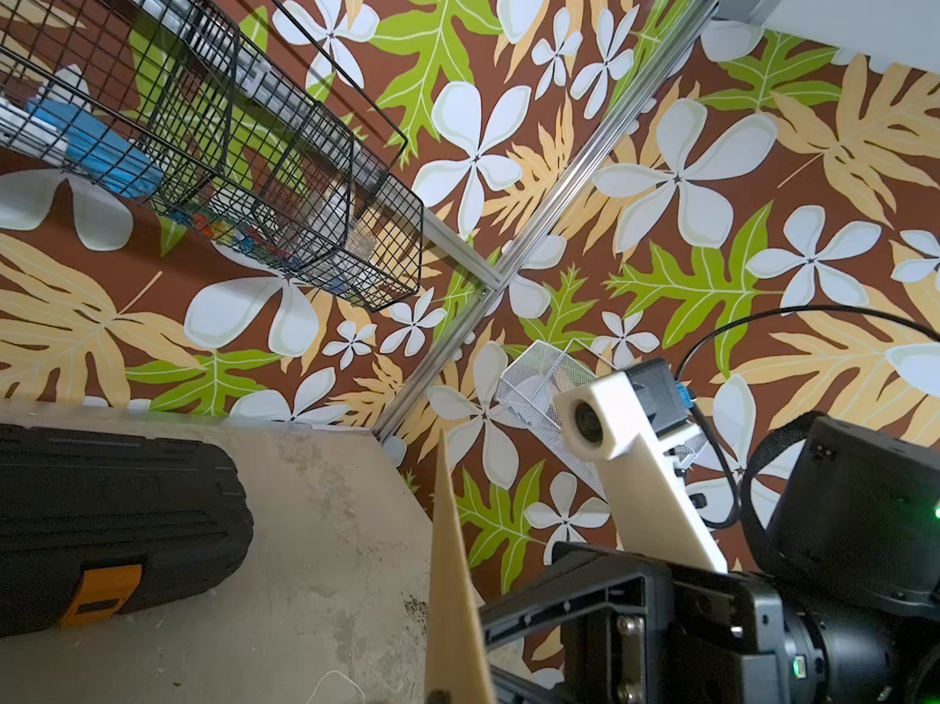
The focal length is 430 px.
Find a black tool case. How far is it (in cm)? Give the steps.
Location: (17, 530)
Edges: (52, 428), (52, 627)
Apparent size = 627 - 428 = 199 px
Physical size ≈ 13.7 cm
Depth = focal length × physical size / apparent size = 430 × 13.7 / 199 = 29.6 cm
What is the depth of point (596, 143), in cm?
73.9
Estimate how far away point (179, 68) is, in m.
0.347
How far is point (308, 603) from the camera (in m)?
0.456
